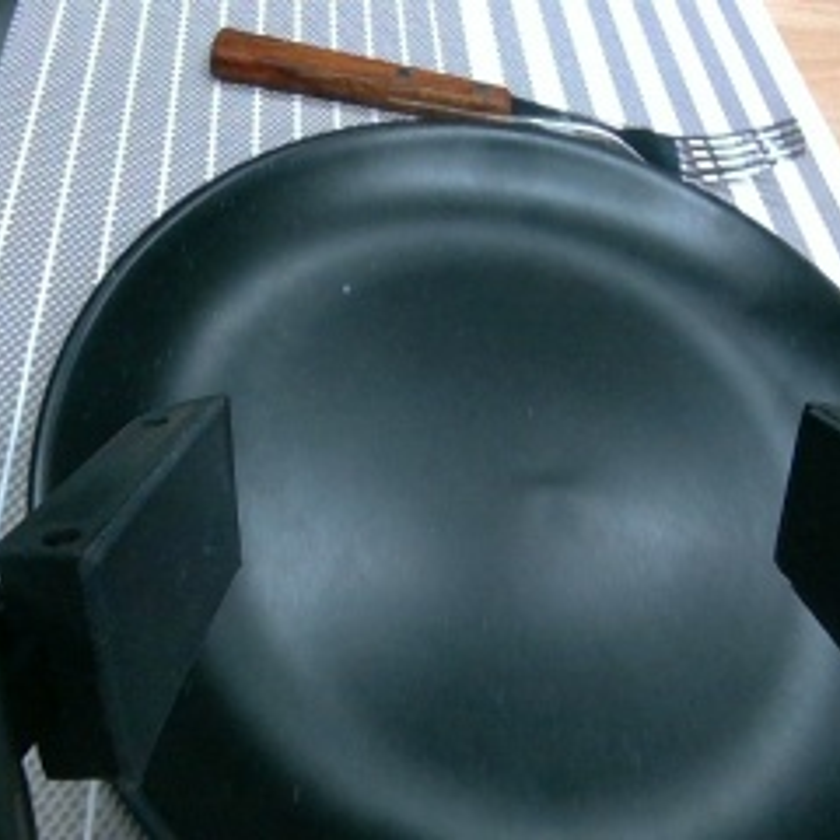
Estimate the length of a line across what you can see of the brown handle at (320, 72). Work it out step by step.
Real size ≈ 9.8 cm
Edge pixels: (211, 51), (510, 110)
Apparent size = √((510 - 211)² + (110 - 51)²) = 305 px
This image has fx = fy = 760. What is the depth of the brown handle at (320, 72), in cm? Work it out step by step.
Depth = focal length × real size / apparent size = 760 × 9.8 / 305 = 24.4 cm
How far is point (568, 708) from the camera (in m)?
0.159
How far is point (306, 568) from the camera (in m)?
0.162
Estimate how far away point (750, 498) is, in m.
0.196
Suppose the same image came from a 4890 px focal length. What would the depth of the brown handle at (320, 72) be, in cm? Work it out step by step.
Depth = focal length × real size / apparent size = 4890 × 9.8 / 305 = 157.1 cm
